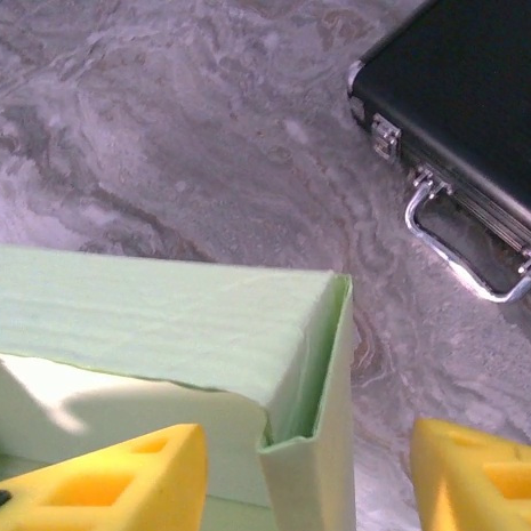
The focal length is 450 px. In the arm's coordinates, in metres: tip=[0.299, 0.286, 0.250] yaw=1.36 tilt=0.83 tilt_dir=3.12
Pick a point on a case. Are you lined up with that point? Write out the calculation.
Case: at (522, 111)
Spot straight below the gripper: (377, 445)
Offset right in the picture ≈ 0.114 m
Offset up in the picture ≈ 0.201 m
Picture right, in the arm's axes = (cos(yaw), sin(yaw)) = (cos(1.36), sin(1.36)) = (0.209, 0.978)
Picture up, in the arm's axes = (-sin(yaw), cos(yaw)) = (-0.978, 0.209)
Move = offset right * picture right + offset up * picture up = 0.114 * (0.209, 0.978) + 0.201 * (-0.978, 0.209) = (-0.173, 0.154) m
New position = tip + move = (0.299, 0.286) + (-0.173, 0.154) = (0.126, 0.440) m
Distance to move = sqrt((-0.173)^2 + 0.154^2) = 0.232 m
Lined up (within 0.02 m)? 0.232 >= 0.02, so no
